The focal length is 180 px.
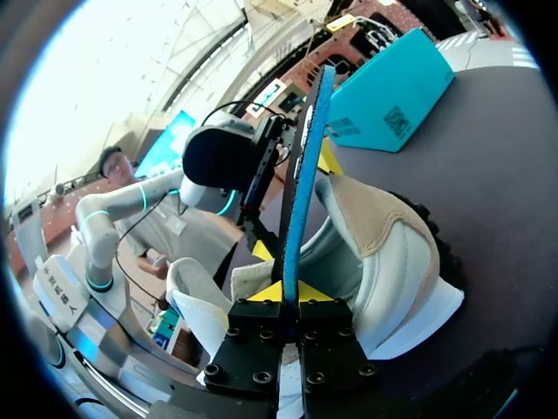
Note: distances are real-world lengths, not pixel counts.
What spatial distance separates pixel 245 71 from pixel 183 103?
240.1 cm

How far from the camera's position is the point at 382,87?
0.215 meters

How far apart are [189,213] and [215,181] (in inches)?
30.97

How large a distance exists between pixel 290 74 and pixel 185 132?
19.890 ft

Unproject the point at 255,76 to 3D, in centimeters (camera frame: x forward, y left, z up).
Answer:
(525.8, 133.1, 508.3)

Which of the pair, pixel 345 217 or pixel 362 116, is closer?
pixel 345 217

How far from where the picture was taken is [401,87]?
21.3 centimetres

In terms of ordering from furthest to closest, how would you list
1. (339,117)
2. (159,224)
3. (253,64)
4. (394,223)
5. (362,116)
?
(253,64)
(159,224)
(339,117)
(362,116)
(394,223)

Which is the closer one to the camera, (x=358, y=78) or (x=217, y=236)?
(x=358, y=78)

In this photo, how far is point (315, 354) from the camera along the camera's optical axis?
0.052 m

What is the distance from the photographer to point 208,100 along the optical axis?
16.240ft

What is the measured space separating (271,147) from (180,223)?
0.823 metres

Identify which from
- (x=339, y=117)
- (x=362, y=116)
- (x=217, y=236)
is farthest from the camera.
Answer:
(x=217, y=236)

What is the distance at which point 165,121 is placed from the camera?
170.87 inches

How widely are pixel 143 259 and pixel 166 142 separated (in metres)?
1.055

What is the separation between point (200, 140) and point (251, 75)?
23.559ft

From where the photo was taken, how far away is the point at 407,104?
225 mm

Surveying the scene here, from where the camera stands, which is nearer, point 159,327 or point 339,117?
point 339,117

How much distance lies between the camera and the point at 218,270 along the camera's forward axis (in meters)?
0.850

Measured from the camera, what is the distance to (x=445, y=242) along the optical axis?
0.388 feet

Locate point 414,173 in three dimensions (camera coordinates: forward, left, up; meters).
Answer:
(0.202, -0.166, 0.056)

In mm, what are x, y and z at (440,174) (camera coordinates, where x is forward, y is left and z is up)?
(159, -176, 48)

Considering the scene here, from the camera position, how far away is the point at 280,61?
16.695 ft
